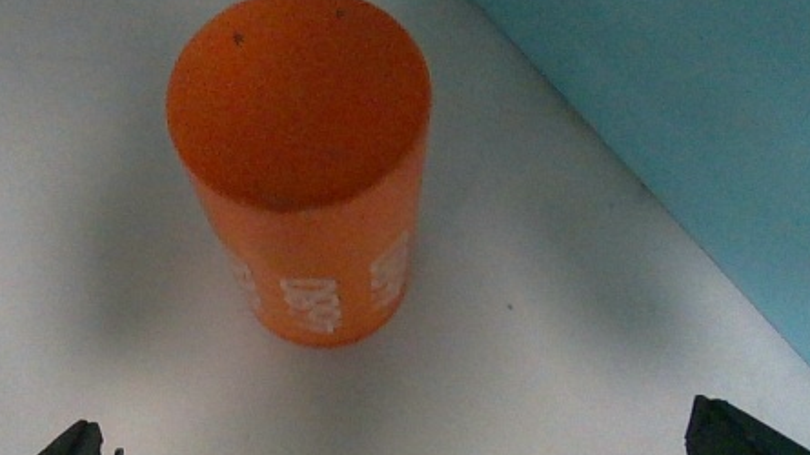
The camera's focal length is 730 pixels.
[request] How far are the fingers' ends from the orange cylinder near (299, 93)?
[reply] About 56 mm straight-line.
